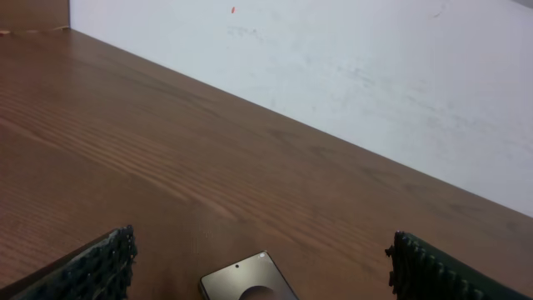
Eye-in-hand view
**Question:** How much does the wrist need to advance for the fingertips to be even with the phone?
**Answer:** 10.3 centimeters

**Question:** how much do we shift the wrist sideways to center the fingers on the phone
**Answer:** left 1.6 centimeters

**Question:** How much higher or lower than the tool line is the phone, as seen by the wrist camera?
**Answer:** down 14.8 centimeters

